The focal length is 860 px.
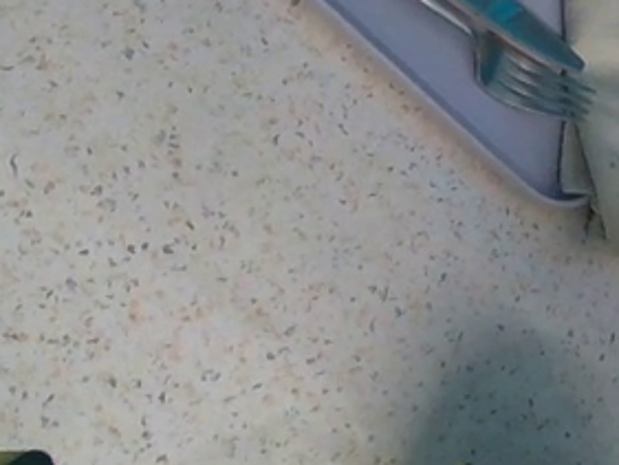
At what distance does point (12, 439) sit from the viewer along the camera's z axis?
0.285 m

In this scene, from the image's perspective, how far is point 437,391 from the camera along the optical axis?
13.77 inches

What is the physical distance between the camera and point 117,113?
0.308 meters

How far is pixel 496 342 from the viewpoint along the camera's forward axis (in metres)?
0.364

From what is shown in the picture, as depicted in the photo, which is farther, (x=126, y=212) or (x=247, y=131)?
(x=247, y=131)

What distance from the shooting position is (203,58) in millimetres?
322

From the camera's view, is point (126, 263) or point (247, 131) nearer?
point (126, 263)

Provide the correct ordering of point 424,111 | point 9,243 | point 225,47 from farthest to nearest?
point 424,111 > point 225,47 > point 9,243

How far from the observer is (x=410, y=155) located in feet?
1.166

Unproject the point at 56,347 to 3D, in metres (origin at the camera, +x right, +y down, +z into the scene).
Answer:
(-0.079, 0.036, 0.293)

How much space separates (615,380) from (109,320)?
23.1 cm

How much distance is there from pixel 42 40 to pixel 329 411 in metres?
0.164

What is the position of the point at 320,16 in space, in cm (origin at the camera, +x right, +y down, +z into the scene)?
(0.5, -8.7, 34.4)

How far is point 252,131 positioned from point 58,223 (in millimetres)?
75

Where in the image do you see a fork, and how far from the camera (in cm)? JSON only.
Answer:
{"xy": [512, 71], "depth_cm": 37.1}

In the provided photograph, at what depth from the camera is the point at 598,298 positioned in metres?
0.391

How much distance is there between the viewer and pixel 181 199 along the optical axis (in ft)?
1.030

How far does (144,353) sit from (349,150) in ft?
0.356
